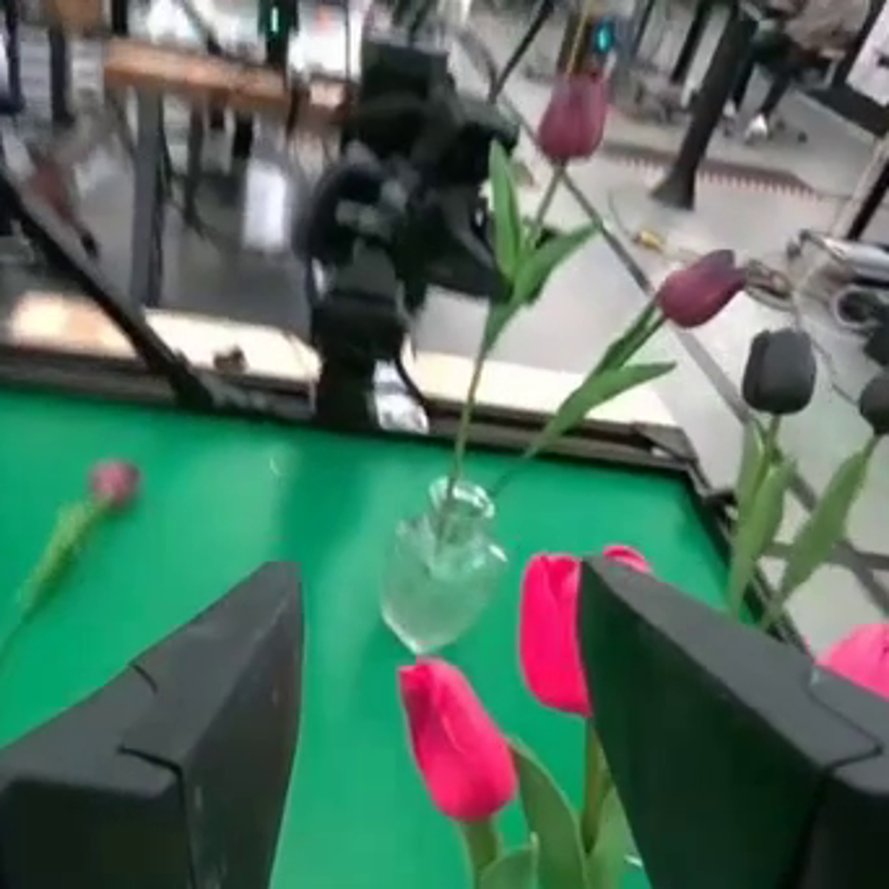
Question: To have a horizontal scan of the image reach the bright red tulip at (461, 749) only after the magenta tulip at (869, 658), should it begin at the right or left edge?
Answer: right

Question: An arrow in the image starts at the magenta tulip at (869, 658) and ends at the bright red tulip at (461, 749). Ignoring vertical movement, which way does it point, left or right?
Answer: left

